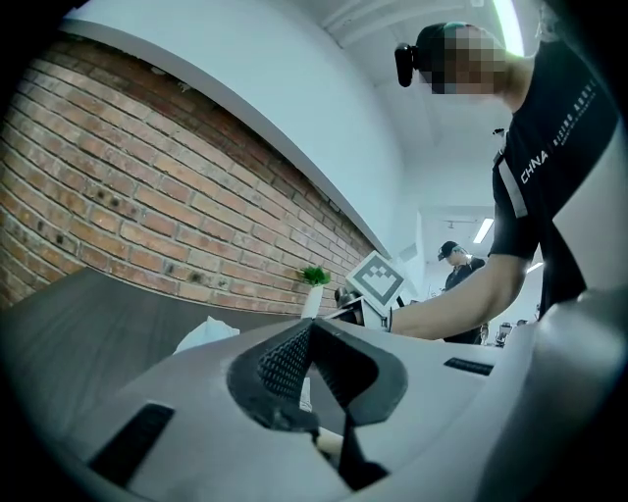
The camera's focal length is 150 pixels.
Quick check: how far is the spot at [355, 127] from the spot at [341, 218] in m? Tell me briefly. Approximately 0.653 m.
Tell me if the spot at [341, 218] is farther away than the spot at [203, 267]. Yes
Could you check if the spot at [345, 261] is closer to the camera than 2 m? Yes
